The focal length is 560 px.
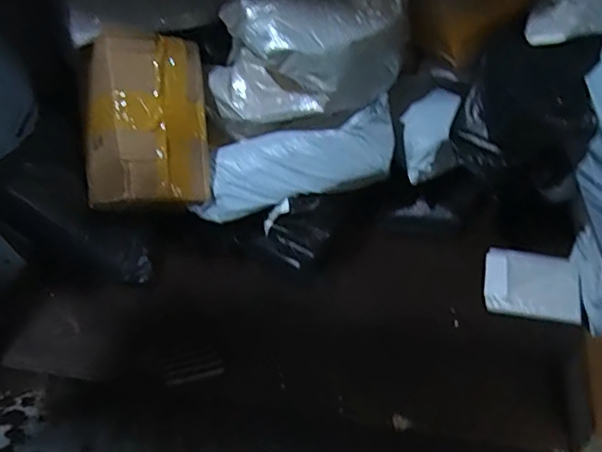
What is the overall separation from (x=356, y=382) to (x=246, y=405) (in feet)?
0.48

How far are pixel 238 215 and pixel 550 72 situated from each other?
1.444 ft

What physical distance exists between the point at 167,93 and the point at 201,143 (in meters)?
0.08

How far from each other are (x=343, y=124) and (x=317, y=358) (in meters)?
0.32

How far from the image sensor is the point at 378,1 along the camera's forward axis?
70.3 centimetres

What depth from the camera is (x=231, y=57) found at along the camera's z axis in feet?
2.66

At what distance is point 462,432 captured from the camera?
70.9 centimetres

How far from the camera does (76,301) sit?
834 millimetres

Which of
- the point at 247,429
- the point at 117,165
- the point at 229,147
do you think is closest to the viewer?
the point at 247,429

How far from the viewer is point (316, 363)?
75.8cm

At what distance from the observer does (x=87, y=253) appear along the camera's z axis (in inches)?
34.44

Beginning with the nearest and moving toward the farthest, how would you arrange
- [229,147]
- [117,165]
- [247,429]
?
1. [247,429]
2. [117,165]
3. [229,147]

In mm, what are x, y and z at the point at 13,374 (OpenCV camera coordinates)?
(-380, 196, 756)

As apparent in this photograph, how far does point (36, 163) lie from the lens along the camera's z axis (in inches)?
30.86

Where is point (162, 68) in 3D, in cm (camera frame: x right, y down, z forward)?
(-18.6, -21.2, 76.6)

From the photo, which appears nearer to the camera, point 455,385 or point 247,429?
point 247,429

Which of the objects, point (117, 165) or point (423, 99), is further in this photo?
point (423, 99)

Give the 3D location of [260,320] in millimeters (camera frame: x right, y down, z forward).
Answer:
(-56, 133, 794)

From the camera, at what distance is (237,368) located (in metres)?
0.76

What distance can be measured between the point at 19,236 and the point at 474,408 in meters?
0.69

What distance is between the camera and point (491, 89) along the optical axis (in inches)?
25.86

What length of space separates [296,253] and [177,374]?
233mm
